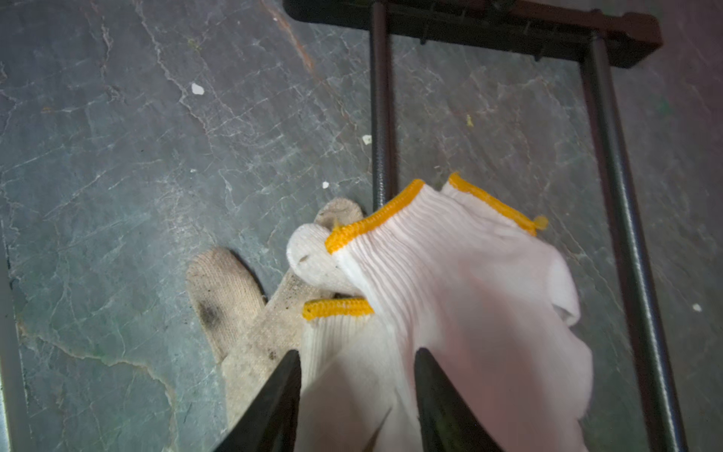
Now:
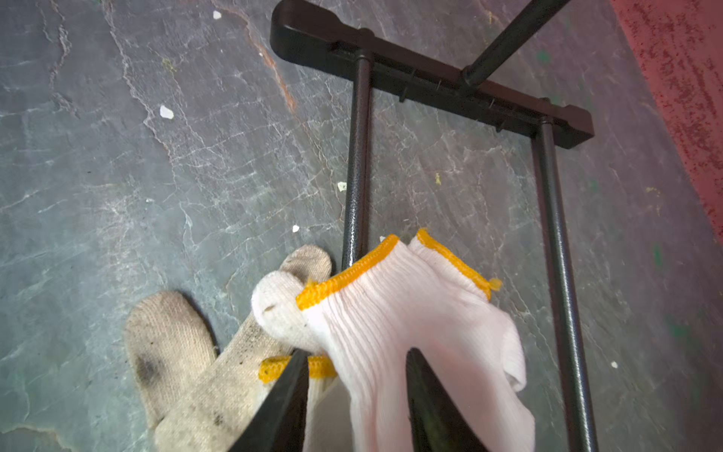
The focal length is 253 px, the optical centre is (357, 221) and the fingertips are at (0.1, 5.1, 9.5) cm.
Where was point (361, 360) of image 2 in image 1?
[395, 296]
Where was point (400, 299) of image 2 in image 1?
[430, 238]
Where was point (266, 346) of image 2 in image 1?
[308, 293]
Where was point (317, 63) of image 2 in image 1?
[330, 16]
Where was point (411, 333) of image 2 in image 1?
[445, 269]
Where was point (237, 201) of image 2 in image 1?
[269, 164]
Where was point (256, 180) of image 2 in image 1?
[284, 142]
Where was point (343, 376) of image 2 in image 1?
[378, 310]
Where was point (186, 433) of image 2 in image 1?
[246, 365]
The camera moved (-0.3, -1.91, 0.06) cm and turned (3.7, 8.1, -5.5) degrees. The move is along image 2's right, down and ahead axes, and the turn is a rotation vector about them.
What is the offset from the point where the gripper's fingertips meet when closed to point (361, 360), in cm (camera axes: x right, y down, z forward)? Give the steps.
Match in image 1: (395, 296)
Lens distortion: small, but non-square pixels can throw off triangulation
Estimated depth ≈ 10.9 cm
Right of the camera ≈ 0.2 cm
Down from the camera ≈ 5.6 cm
From the fingertips = (right, down, depth) - fingertips = (0.2, 5.6, 10.9) - (0.1, 5.1, 9.5) = (0.1, 0.5, 1.4) cm
If I closed now, would that point be between the fingertips? maybe
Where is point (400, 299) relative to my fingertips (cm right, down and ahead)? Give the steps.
Match in image 1: (430, 238)
Lens distortion: small, but non-square pixels can throw off triangulation
Estimated depth ≈ 13.2 cm
Right of the camera ≈ 2.2 cm
Down from the camera ≈ 3.8 cm
From the fingertips = (right, down, depth) - fingertips = (2.2, 3.8, 13.2) - (0.1, 5.1, 9.5) = (2.1, -1.3, 3.7) cm
If I closed now, would that point be between the fingertips? no
